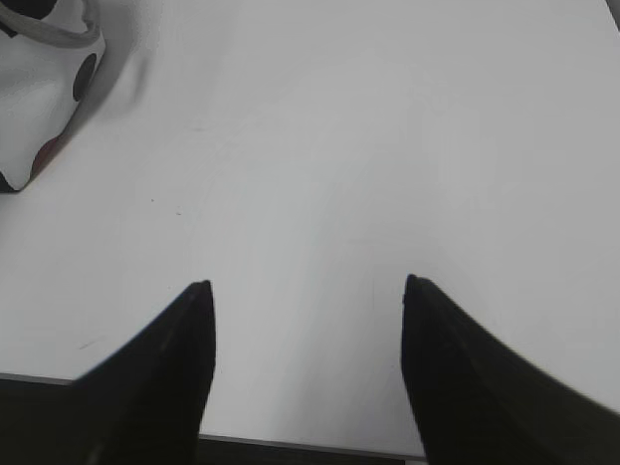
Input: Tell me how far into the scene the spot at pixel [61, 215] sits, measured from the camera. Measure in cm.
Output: 41.3 cm
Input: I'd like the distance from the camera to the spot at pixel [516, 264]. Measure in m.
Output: 0.380 m
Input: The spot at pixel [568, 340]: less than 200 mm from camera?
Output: No
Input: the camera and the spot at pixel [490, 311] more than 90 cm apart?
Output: No
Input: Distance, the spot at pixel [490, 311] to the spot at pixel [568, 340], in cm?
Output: 5.5 cm
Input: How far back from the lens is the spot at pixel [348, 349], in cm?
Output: 34.8 cm
